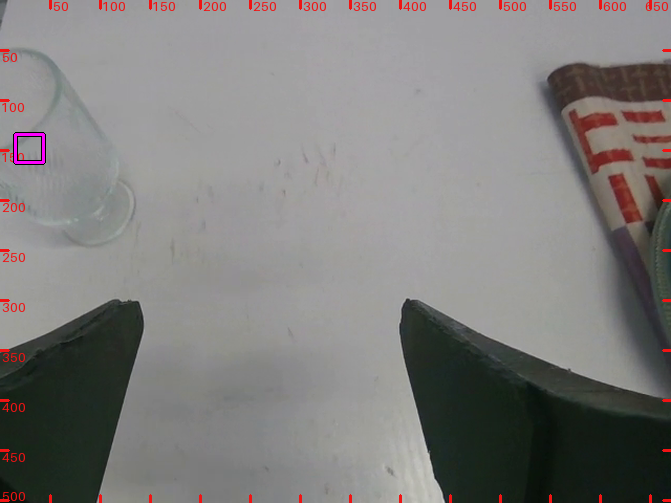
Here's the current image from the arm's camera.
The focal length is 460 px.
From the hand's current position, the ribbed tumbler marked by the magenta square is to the left.
